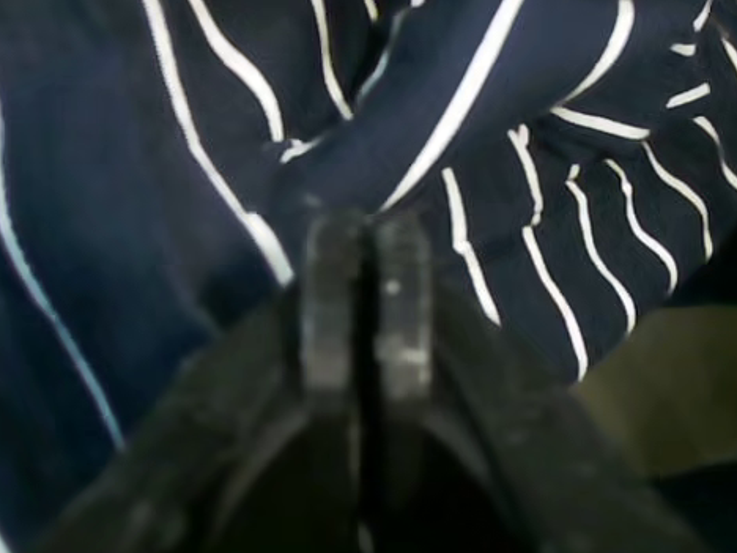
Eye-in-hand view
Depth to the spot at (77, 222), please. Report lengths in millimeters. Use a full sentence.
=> Along the camera's viewing axis, the spot at (77, 222) is 139 millimeters out.
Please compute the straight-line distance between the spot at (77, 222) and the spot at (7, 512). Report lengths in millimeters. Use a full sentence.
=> The spot at (77, 222) and the spot at (7, 512) are 47 millimeters apart.
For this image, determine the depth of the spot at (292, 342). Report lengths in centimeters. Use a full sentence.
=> The distance from the camera to the spot at (292, 342) is 9.2 centimeters.
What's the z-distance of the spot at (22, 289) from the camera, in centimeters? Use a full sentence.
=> The depth of the spot at (22, 289) is 13.7 centimeters.
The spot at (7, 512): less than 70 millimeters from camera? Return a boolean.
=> False
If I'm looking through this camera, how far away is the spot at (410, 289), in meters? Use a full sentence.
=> The z-distance from the camera to the spot at (410, 289) is 0.095 meters.
